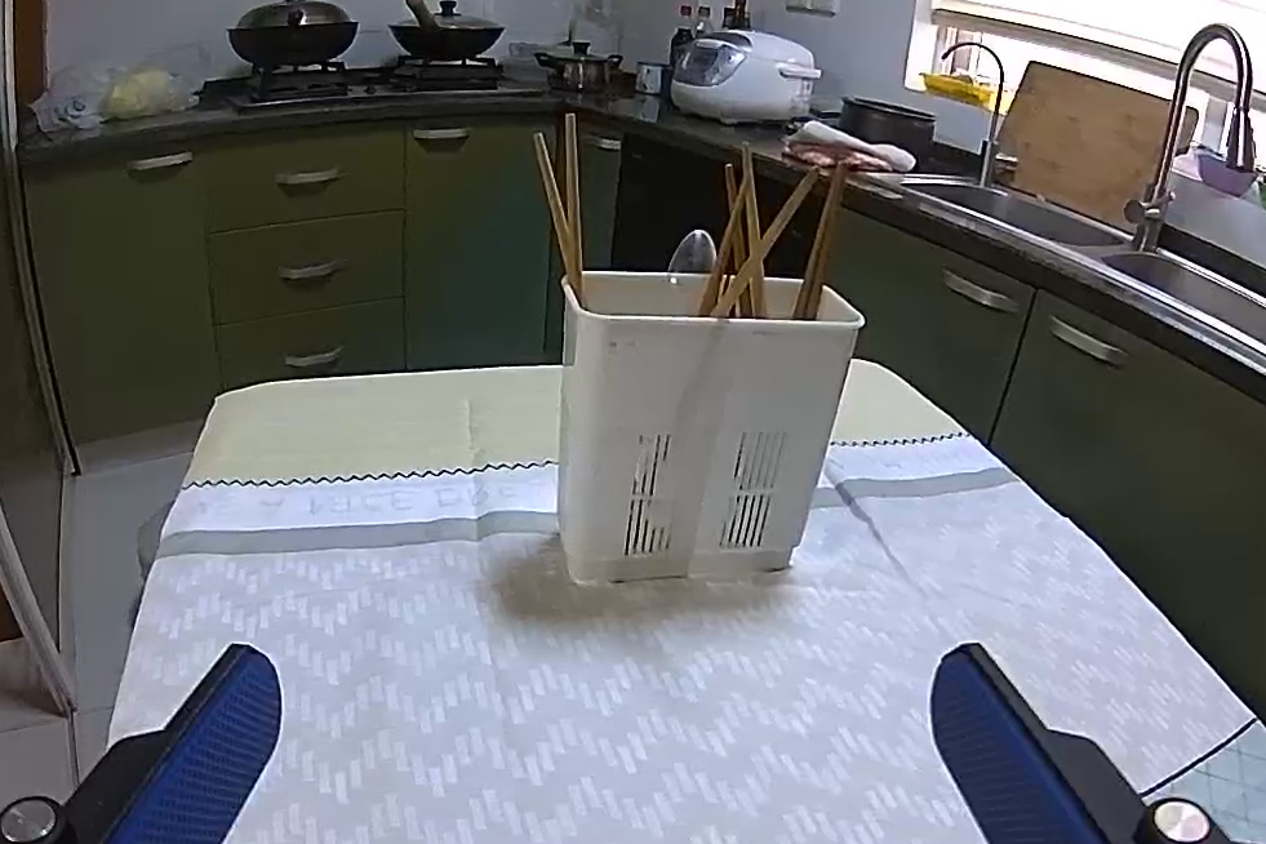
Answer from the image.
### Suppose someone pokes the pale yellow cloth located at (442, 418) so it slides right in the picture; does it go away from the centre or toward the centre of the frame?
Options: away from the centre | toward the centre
toward the centre

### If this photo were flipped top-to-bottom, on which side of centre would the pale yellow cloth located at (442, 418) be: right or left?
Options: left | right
left

